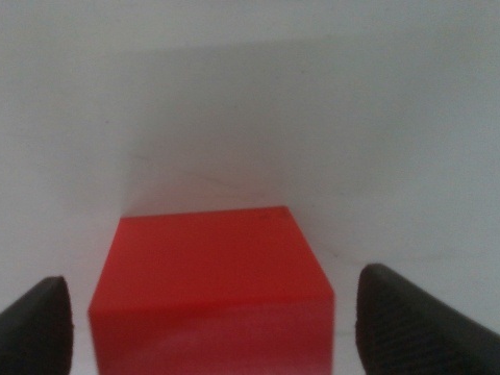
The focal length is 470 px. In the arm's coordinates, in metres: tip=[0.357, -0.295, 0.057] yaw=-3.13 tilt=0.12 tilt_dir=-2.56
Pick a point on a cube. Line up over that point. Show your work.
Cube: pixel (211, 286)
Spot straight below the gripper: (219, 310)
Offset right in the picture ≈ -0.003 m
Offset up in the picture ≈ 0.013 m
Picture right, in the arm's axes = (cos(yaw), sin(yaw)) = (cos(-3.13), sin(-3.13)) = (-1.000, -0.012)
Picture up, in the arm's axes = (-sin(yaw), cos(yaw)) = (0.012, -1.000)
Move = offset right × picture right + offset up × picture up = -0.003 × (-1.000, -0.012) + 0.013 × (0.012, -1.000) = (0.003, -0.013) m
Goal = tip + move = (0.357, -0.295) + (0.003, -0.013) = (0.360, -0.308) m
Length of the move = √(0.003² + (-0.013)²) = 0.013 m
Lined up to begin with (within 0.02 m)? 0.013 < 0.02, so yes
